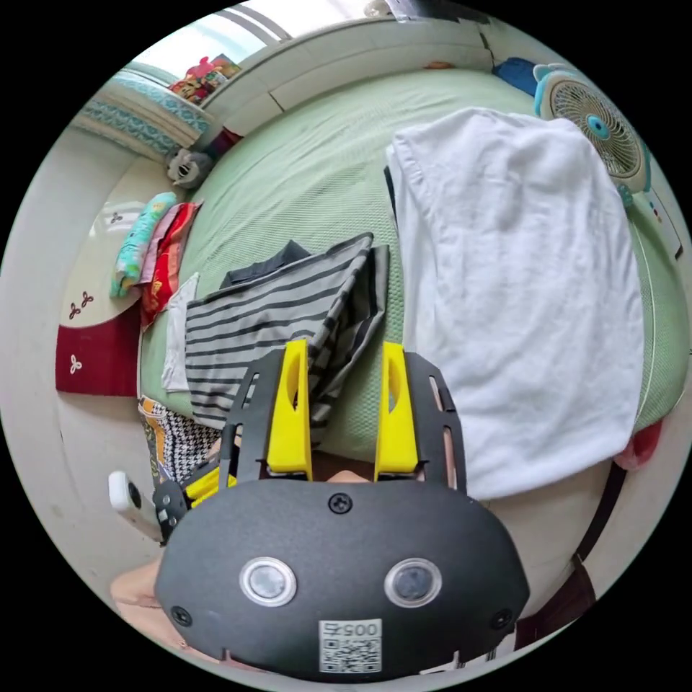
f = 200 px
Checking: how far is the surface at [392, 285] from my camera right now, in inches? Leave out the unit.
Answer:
11.6
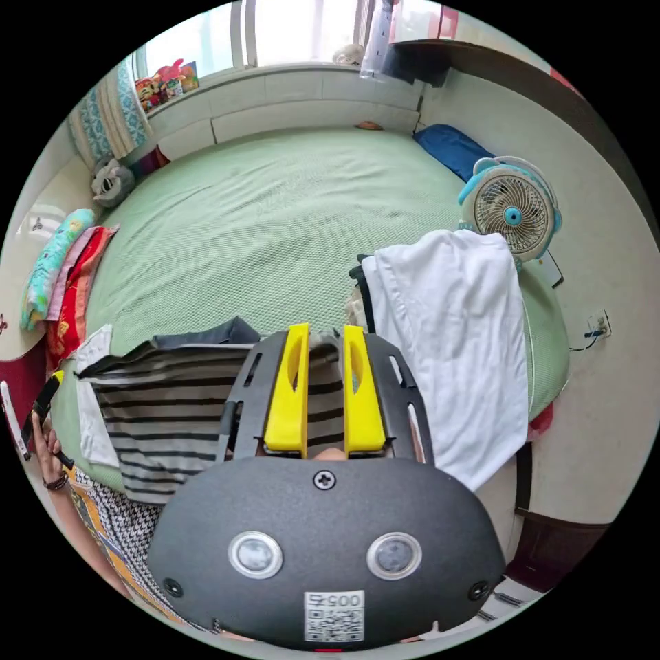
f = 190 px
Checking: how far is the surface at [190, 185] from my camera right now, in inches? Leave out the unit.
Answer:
22.4
